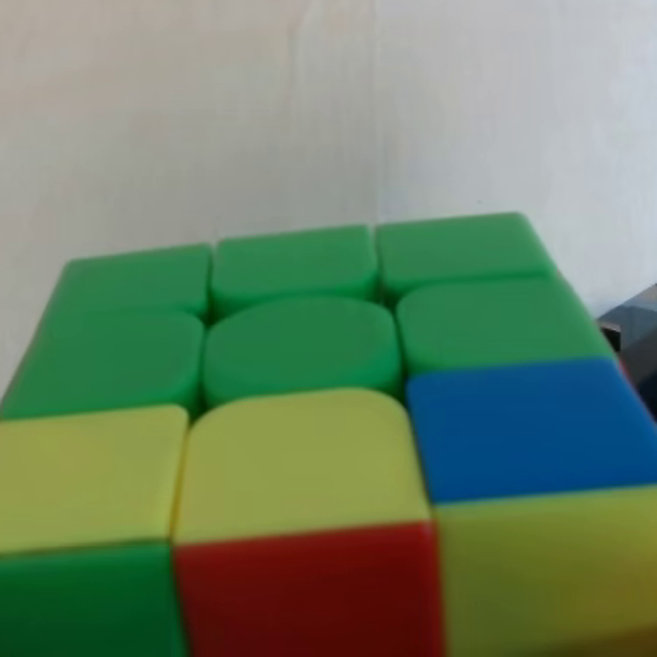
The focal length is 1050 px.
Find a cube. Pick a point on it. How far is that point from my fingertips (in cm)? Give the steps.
Where the fingertips would meet: pixel (317, 489), depth ~ 12.0 cm
Cube: pixel (305, 344), depth ~ 9.9 cm
Forward = object depth - fingertip depth = 9.9 - 12.0 = -2.1 cm
Right of the fingertips ~ -0.2 cm
Down from the fingertips ~ -1.8 cm
Straight-line distance = sqrt(forward**2 + right**2 + down**2) = sqrt((-2.1)**2 + (-0.2)**2 + (-1.8)**2) = 2.8 cm
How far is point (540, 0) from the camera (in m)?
0.492
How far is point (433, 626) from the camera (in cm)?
7.7
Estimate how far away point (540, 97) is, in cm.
50.3
